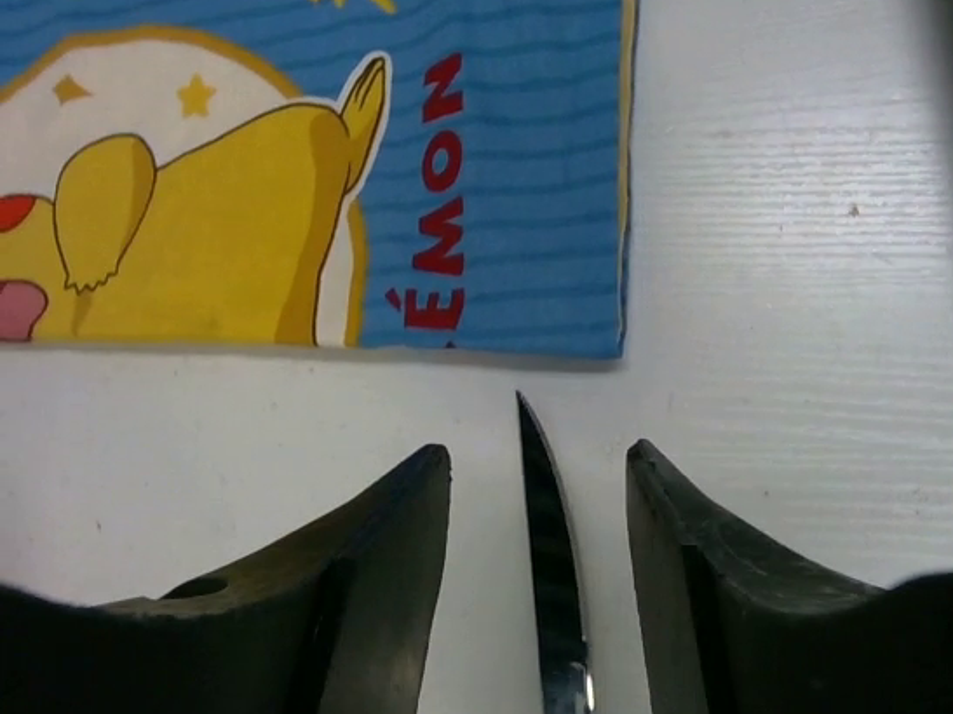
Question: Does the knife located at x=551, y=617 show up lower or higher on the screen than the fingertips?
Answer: lower

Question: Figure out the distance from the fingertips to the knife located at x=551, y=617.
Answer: 0.096 m

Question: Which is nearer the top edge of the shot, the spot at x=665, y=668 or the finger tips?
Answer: the finger tips

